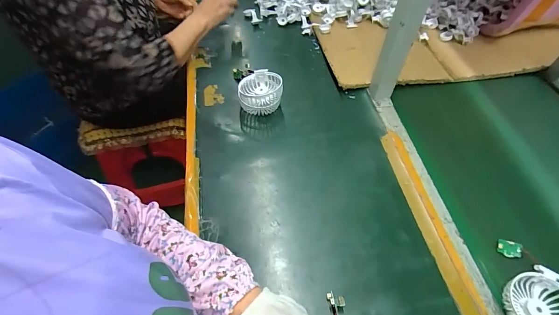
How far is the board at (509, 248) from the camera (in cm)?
47.8
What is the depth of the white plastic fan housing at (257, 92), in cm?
65.2
